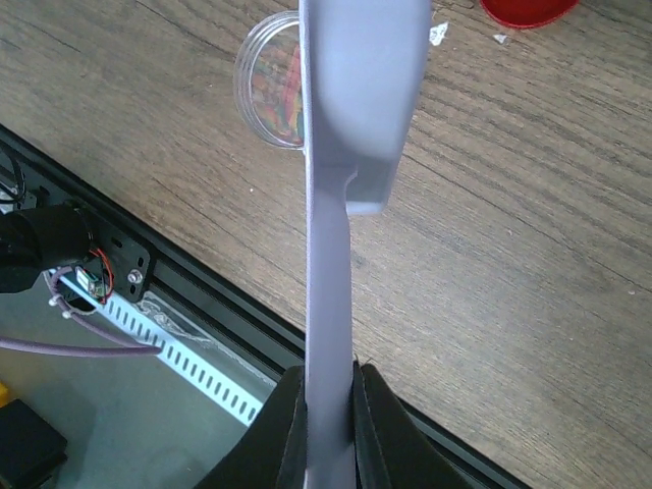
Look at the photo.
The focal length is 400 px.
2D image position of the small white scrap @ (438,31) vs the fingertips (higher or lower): higher
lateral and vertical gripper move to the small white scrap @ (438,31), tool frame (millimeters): 72 right; 89 up
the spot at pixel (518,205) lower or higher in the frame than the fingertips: higher
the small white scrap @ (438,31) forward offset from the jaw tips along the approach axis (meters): 0.229
